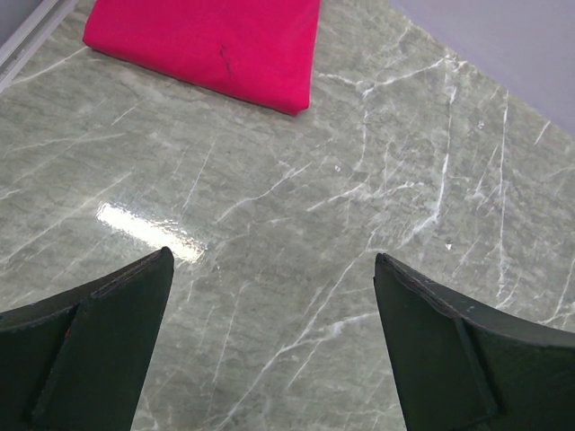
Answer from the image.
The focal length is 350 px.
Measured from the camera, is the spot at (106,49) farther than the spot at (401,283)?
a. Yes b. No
a. Yes

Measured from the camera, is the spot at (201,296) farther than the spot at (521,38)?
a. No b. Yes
a. No

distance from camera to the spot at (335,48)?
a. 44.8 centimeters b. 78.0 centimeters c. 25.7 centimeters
a. 44.8 centimeters

